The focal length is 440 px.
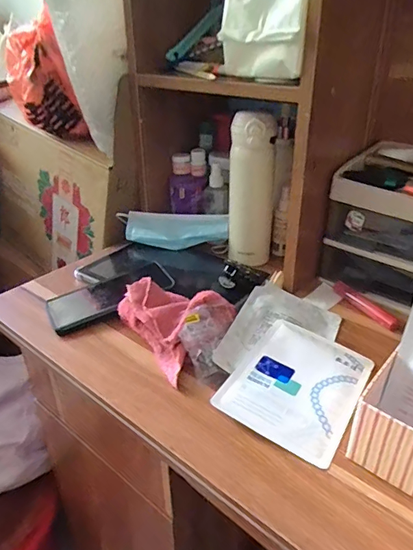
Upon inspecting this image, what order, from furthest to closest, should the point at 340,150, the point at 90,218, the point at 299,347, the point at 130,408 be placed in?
1. the point at 90,218
2. the point at 340,150
3. the point at 299,347
4. the point at 130,408

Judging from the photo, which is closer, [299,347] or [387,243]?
[299,347]

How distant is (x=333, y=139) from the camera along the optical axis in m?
0.553

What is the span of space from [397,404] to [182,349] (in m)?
0.213

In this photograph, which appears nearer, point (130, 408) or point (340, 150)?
point (130, 408)

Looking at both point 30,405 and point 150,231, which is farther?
point 30,405

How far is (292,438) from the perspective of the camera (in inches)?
15.47

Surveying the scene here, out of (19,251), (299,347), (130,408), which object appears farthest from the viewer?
(19,251)

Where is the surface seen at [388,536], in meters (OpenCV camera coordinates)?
(0.132, 0.190, 0.321)

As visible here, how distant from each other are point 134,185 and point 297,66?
340mm

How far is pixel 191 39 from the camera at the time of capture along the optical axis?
2.234 feet

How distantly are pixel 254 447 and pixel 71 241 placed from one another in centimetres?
55.6

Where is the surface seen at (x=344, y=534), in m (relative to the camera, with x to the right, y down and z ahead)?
(0.100, 0.189, 0.322)

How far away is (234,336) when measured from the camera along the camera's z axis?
1.608ft

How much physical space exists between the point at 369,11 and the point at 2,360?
0.805 m

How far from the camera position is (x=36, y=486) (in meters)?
0.766

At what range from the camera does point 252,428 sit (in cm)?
40.0

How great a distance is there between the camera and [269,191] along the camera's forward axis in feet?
2.109

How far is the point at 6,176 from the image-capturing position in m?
0.911

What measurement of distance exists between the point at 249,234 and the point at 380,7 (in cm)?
32.4

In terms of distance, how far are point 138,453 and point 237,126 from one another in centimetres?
43.0

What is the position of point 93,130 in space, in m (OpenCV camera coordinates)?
(-0.174, -0.223, 0.682)

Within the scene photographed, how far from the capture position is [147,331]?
50.0 centimetres
